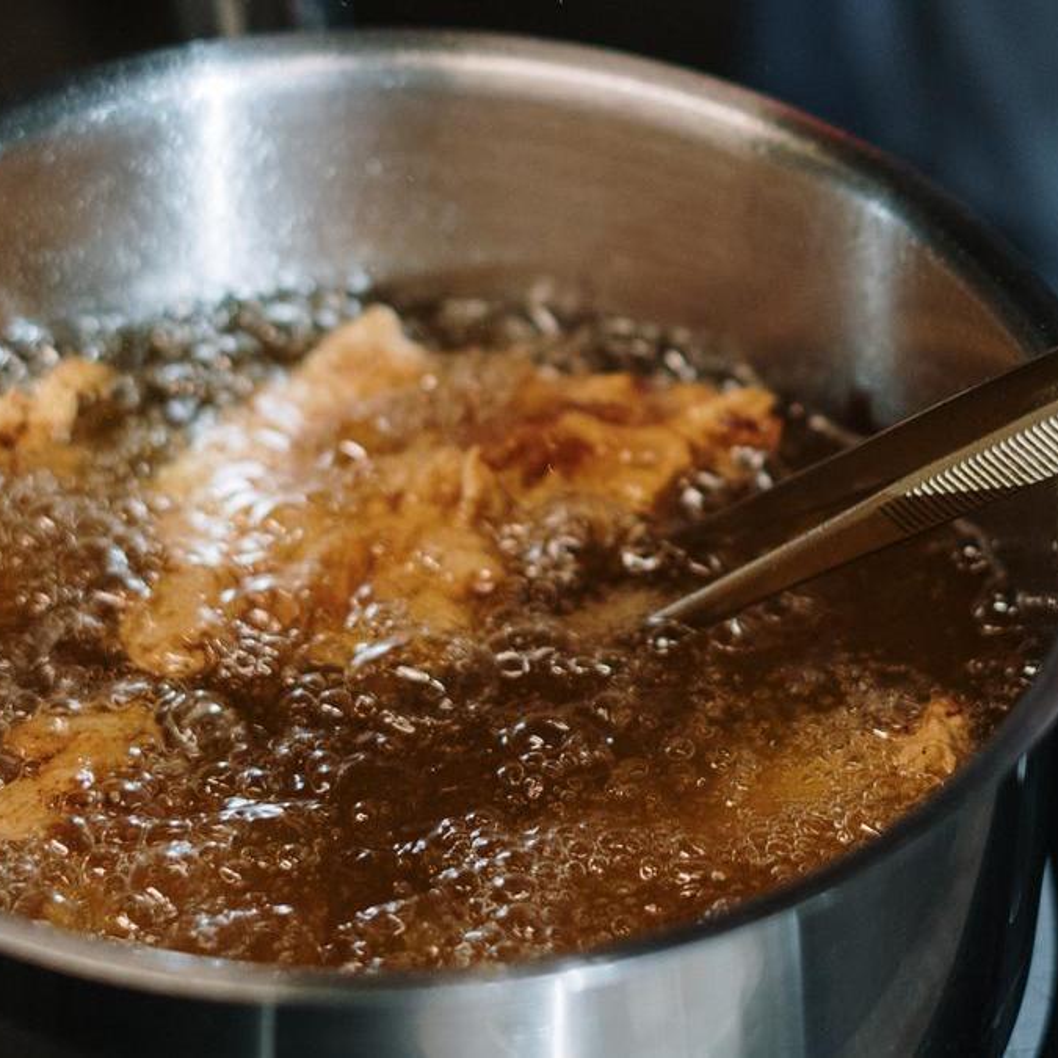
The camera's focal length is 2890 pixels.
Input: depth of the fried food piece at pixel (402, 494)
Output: about 44.7 cm
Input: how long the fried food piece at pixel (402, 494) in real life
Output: about 10.5 cm
